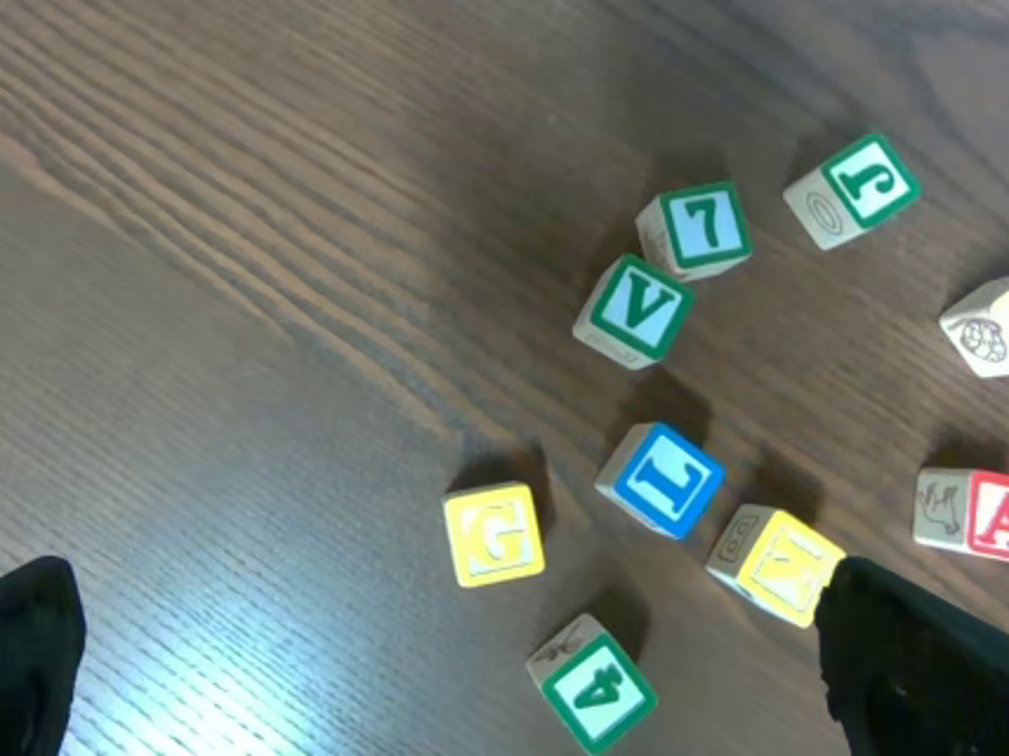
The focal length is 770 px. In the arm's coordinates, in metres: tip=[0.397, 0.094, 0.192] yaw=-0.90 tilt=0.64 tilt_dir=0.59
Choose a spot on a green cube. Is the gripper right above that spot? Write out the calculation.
Green cube: at (592, 681)
Where the gripper would land: (408, 513)
Error right in the image ≈ 0.062 m
Error up in the image ≈ -0.053 m
Image right, in the arm's axes = (cos(yaw), sin(yaw)) = (cos(-0.90), sin(-0.90)) = (0.622, -0.783)
Image up, in the arm's axes = (-sin(yaw), cos(yaw)) = (0.783, 0.622)
Move = error right × image right + error up × image up = 0.062 × (0.622, -0.783) + (-0.053) × (0.783, 0.622) = (-0.003, -0.082) m
Goal = tip + move = (0.397, 0.094) + (-0.003, -0.082) = (0.394, 0.012) m
Length of the move = √((-0.003)² + (-0.082)²) = 0.082 m
Lined up (within 0.02 m)? 0.082 ≥ 0.02, so no
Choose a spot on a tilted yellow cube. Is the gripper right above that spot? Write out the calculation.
Tilted yellow cube: at (779, 564)
Where the gripper would land: (408, 513)
Error right in the image ≈ 0.128 m
Error up in the image ≈ -0.014 m
Image right, in the arm's axes = (cos(yaw), sin(yaw)) = (cos(-0.90), sin(-0.90)) = (0.622, -0.783)
Image up, in the arm's axes = (-sin(yaw), cos(yaw)) = (0.783, 0.622)
Move = error right × image right + error up × image up = 0.128 × (0.622, -0.783) + (-0.014) × (0.783, 0.622) = (0.069, -0.109) m
Goal = tip + move = (0.397, 0.094) + (0.069, -0.109) = (0.466, -0.015) m
Length of the move = √(0.069² + (-0.109)²) = 0.129 m
Lined up (within 0.02 m)? 0.129 ≥ 0.02, so no
